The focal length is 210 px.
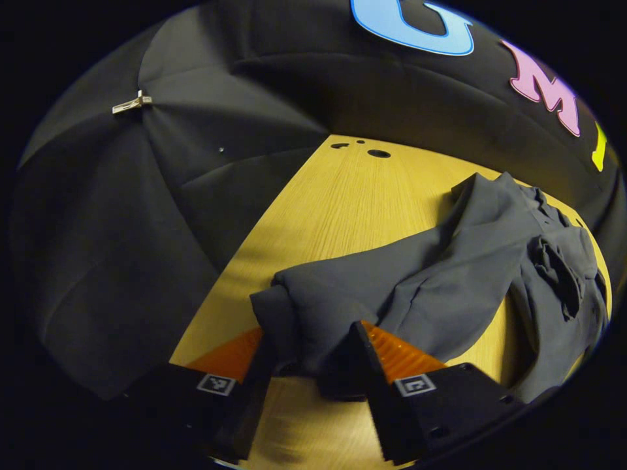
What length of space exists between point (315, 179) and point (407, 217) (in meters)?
0.156

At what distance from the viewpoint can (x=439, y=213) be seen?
256 mm

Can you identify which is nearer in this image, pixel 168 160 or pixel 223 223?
pixel 168 160

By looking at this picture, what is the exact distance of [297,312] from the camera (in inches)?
5.18

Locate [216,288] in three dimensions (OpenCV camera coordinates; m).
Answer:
(-0.084, 0.052, 0.163)

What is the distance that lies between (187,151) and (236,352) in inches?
19.13

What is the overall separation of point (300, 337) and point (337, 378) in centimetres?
4.1

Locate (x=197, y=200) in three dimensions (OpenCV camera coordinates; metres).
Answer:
(-0.291, -0.099, 0.463)

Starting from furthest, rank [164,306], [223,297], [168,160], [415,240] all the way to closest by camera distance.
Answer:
[164,306], [168,160], [415,240], [223,297]

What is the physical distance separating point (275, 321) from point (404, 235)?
0.557 feet

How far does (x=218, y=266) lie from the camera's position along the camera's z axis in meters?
0.597

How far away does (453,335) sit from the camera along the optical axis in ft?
0.365

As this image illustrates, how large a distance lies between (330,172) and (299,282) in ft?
0.826

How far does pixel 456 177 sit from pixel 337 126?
33.1 centimetres

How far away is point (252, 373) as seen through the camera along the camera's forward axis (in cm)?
7.4

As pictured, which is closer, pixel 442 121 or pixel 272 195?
pixel 442 121

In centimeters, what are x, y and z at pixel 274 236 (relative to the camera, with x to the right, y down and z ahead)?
(-4.1, 0.2, 21.7)

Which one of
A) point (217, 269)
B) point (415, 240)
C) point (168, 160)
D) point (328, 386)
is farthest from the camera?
point (217, 269)

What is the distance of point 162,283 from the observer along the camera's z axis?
44.2 centimetres

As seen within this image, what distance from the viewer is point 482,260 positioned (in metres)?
0.149

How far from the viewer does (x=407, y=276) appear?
164mm

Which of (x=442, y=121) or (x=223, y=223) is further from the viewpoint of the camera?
(x=223, y=223)

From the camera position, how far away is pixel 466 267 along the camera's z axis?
149 mm
